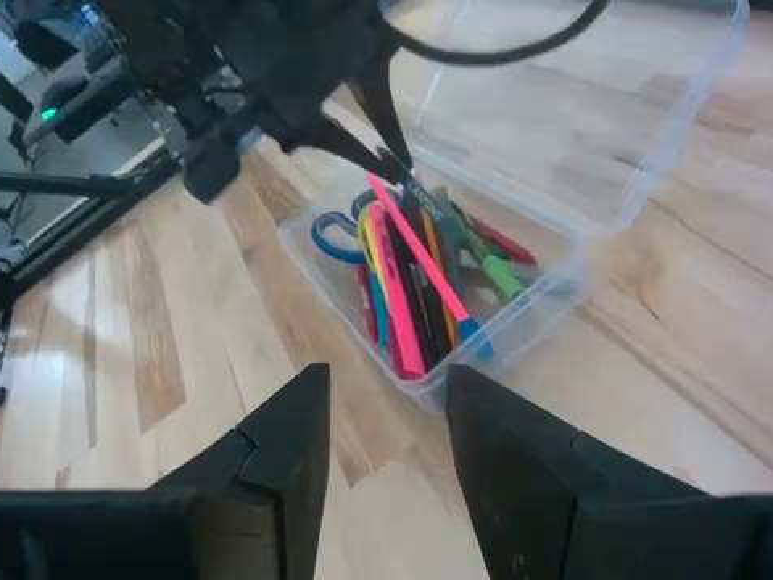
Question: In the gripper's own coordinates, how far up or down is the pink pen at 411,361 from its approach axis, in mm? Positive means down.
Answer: 80

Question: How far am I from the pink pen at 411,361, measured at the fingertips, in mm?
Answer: 184

